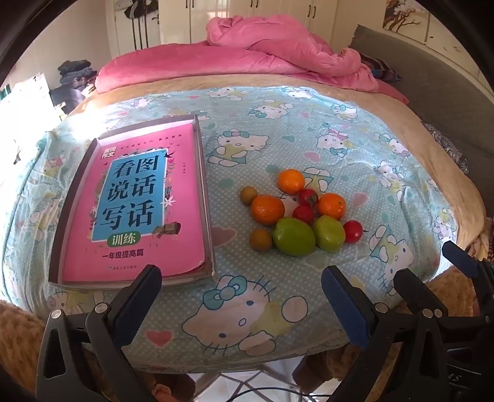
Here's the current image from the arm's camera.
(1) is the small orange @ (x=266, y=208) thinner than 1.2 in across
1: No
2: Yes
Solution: 1: No
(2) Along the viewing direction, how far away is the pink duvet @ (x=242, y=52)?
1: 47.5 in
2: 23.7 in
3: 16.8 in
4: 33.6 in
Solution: 2: 23.7 in
